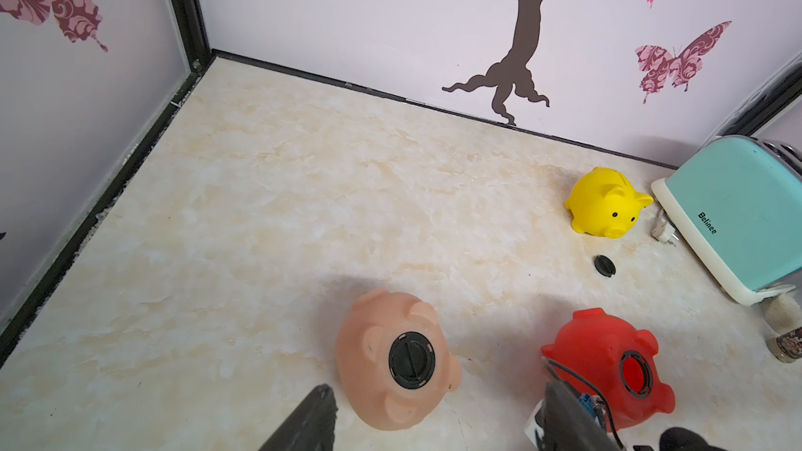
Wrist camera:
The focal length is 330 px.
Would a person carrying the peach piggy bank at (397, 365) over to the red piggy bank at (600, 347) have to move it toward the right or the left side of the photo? right
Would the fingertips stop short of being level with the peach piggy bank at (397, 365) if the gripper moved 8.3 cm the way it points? yes
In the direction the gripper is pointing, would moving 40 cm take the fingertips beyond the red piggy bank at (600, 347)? yes
